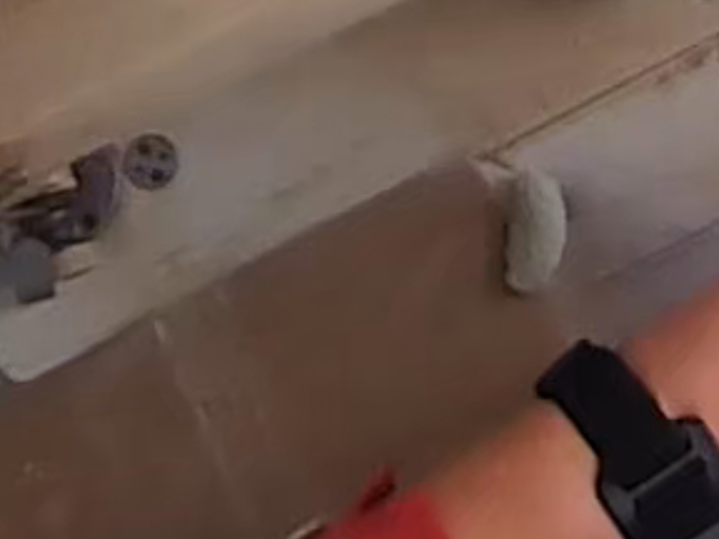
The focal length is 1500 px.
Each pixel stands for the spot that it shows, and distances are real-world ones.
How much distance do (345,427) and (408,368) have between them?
4.4 centimetres

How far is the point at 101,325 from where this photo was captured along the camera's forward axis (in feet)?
2.426

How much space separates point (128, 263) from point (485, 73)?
194mm

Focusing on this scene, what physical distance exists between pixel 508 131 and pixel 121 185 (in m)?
0.189

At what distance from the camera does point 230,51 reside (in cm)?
52.4

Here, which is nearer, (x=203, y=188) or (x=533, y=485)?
(x=533, y=485)

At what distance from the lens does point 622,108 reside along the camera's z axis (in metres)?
0.690

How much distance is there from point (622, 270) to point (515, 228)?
54mm

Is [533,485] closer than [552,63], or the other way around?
[533,485]

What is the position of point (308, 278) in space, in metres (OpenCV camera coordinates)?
(-0.024, 0.004, 0.721)

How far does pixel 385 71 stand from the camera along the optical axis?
0.703 m

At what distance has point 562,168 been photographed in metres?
0.691

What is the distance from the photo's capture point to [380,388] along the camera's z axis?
2.364 feet

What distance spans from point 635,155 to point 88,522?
1.049 ft

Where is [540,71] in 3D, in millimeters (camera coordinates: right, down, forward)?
(85, -94, 701)

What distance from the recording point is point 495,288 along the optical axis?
700 millimetres

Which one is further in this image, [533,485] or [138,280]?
[138,280]

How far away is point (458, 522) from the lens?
0.400 m

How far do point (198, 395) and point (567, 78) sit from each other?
9.21 inches

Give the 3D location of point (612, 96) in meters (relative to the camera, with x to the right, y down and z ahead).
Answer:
(0.118, -0.081, 0.691)

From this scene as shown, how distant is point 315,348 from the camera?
726 millimetres
